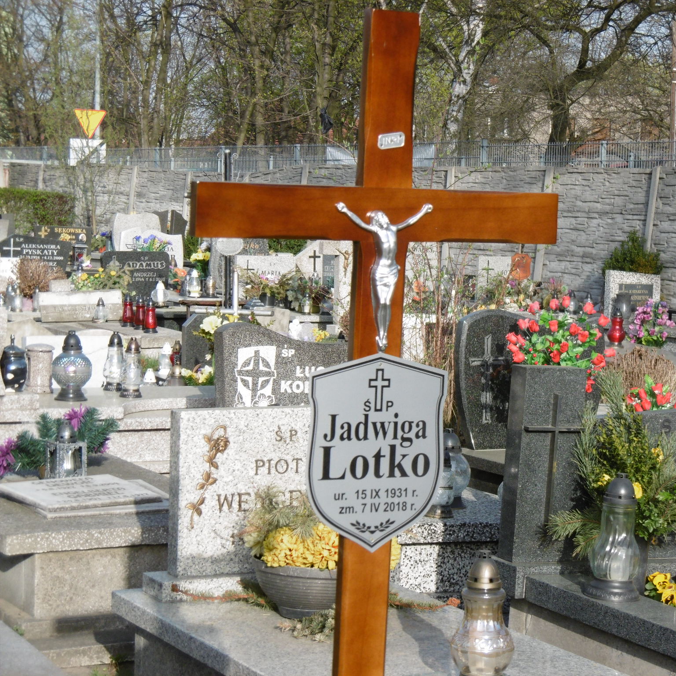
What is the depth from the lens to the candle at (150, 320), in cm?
1820.0
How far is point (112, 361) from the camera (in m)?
11.79
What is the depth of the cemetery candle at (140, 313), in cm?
1720.0
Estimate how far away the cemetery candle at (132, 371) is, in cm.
1150.0
